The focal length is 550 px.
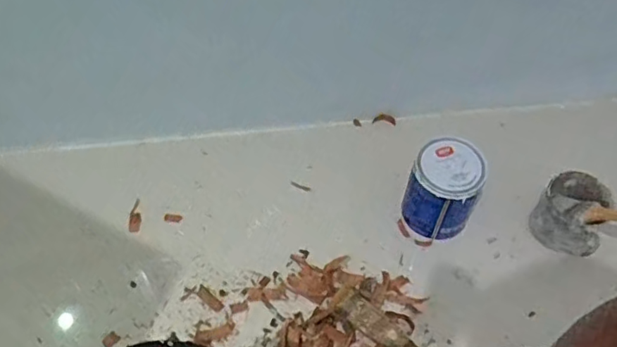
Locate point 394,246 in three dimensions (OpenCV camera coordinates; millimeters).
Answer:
(137, 117, 881)

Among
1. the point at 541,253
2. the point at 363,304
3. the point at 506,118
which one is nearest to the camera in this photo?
the point at 363,304

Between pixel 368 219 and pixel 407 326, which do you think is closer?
pixel 407 326

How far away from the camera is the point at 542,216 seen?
85.7 cm

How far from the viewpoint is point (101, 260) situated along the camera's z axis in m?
0.84

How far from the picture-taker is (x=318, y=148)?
0.96 metres

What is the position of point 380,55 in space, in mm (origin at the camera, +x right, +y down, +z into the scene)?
(122, -199, 929)

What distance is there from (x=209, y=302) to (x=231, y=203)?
176 millimetres

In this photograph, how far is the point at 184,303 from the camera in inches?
31.81

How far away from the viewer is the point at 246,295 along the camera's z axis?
0.81 meters

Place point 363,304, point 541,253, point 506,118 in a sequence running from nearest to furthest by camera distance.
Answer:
point 363,304, point 541,253, point 506,118

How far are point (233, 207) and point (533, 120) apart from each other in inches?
23.67

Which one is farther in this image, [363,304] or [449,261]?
[449,261]

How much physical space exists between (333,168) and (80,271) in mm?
437

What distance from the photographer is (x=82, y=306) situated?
2.610ft

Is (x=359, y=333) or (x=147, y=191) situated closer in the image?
(x=359, y=333)

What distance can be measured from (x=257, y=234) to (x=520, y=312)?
41.6 cm

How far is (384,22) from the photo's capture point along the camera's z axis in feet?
2.68

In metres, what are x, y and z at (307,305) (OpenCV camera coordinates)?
(-0.002, 0.195, 0.810)

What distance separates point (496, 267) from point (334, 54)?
0.45 metres

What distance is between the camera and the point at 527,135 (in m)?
1.09

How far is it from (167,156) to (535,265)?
0.62 metres

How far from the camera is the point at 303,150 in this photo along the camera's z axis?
95.6 centimetres
